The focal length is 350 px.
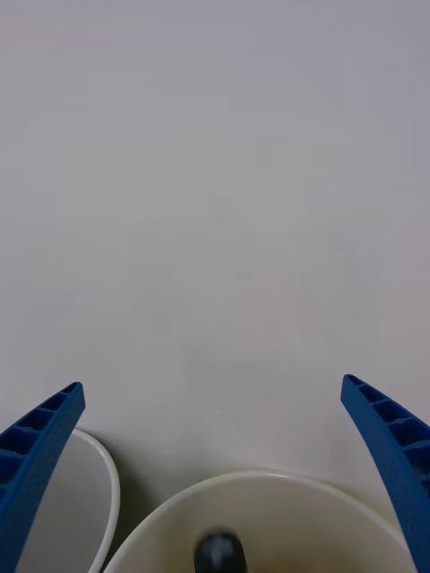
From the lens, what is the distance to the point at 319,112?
0.188 m

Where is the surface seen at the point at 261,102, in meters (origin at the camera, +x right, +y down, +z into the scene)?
(0.028, -0.104, 0.194)

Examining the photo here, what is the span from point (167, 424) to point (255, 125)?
233 millimetres

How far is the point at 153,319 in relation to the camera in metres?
0.255

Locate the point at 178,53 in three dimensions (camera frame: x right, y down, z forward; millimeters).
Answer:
(-19, -137, 202)

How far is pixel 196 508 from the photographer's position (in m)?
0.264

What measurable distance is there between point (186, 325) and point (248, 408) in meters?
0.077

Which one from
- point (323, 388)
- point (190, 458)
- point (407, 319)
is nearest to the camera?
point (407, 319)

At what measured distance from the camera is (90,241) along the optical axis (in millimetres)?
253

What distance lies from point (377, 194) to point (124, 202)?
0.512 feet

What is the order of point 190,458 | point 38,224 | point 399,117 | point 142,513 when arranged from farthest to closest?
point 142,513 → point 190,458 → point 38,224 → point 399,117

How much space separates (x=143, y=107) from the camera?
21.6cm

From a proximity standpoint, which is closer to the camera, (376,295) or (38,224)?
(376,295)

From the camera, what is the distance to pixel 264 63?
0.190 metres

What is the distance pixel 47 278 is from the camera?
0.277 meters

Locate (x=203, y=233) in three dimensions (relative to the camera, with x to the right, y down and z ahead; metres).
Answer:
(-0.005, -0.036, 0.225)

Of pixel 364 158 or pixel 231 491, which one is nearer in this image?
pixel 364 158

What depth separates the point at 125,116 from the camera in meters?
0.221

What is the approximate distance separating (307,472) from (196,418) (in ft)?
0.303

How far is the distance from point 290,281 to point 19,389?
0.281m

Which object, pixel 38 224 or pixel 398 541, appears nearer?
pixel 398 541

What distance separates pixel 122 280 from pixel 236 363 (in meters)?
0.100

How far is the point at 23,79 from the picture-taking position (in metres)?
0.236
